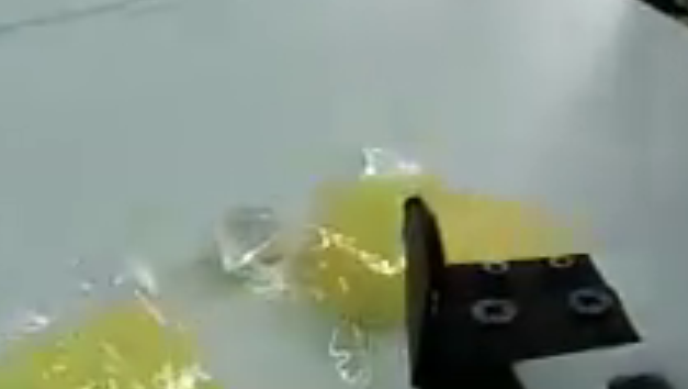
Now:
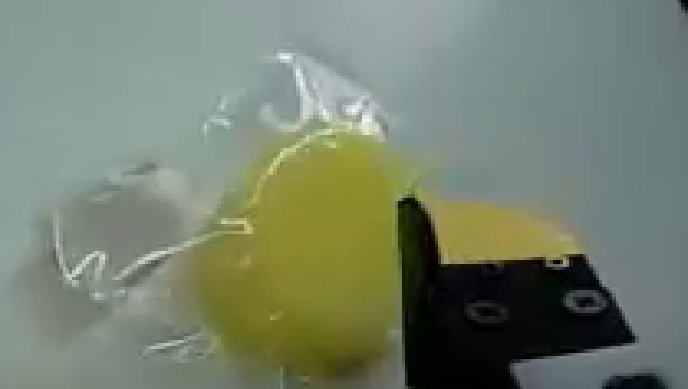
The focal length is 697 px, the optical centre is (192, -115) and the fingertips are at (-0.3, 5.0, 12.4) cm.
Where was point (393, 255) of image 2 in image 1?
[402, 258]
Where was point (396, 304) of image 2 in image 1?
[403, 306]
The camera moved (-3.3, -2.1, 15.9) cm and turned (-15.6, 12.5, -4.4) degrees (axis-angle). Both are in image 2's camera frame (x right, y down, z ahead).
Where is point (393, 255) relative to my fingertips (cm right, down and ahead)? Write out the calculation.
Same point in image 1: (402, 258)
Lens distortion: too large to triangulate
Estimated depth: about 18.6 cm
Right of the camera: about 6.2 cm
Down from the camera: about 11.3 cm
From the fingertips = (right, down, depth) - fingertips = (6.2, 11.3, 18.6) - (-0.3, 5.0, 12.4) = (6.5, 6.3, 6.2) cm
Would the fingertips close on that exact spot? no
